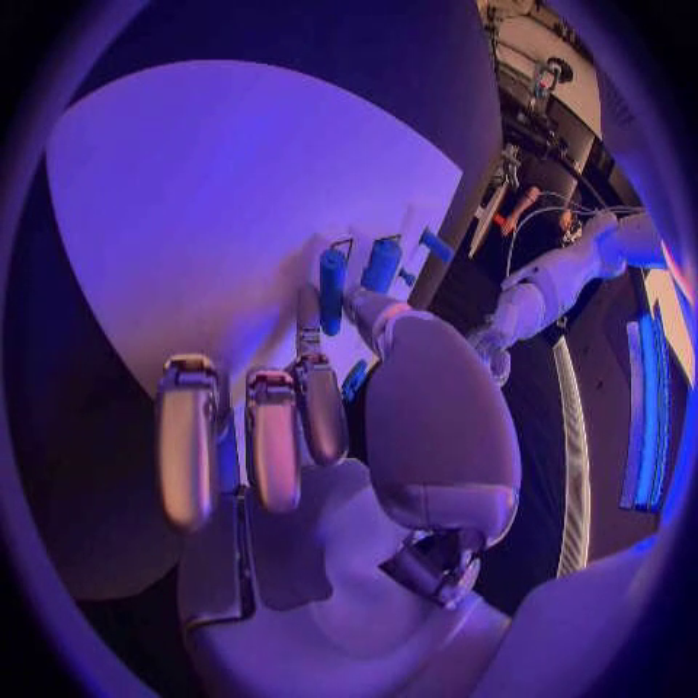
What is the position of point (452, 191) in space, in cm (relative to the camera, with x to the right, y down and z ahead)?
(17.0, -19.6, 23.9)

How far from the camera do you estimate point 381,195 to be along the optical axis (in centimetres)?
13.1

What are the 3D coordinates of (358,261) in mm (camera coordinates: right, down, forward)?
(10, -49, 132)

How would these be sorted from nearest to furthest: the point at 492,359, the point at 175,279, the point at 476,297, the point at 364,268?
the point at 175,279, the point at 364,268, the point at 492,359, the point at 476,297

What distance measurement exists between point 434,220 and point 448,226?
0.413 feet

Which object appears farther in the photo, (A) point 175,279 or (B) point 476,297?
(B) point 476,297

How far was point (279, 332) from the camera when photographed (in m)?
0.134

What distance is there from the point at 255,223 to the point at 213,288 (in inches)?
1.23

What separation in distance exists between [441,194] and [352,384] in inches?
11.30

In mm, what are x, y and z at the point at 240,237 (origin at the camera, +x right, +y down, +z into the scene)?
(-46, -40, 75)

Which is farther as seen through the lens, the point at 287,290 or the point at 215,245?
the point at 287,290

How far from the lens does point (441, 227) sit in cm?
29.4

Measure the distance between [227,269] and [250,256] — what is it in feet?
0.041

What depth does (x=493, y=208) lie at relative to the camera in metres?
1.102

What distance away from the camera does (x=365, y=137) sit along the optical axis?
8.9 cm

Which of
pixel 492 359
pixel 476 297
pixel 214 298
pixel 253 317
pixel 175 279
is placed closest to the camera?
pixel 175 279

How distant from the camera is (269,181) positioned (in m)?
0.070

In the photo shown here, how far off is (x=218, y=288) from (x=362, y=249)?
0.092m

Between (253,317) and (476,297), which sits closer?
(253,317)

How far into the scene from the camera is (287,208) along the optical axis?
85mm

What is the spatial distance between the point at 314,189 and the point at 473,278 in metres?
2.401

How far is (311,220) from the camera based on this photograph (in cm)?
10.0

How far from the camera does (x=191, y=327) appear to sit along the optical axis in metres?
0.077
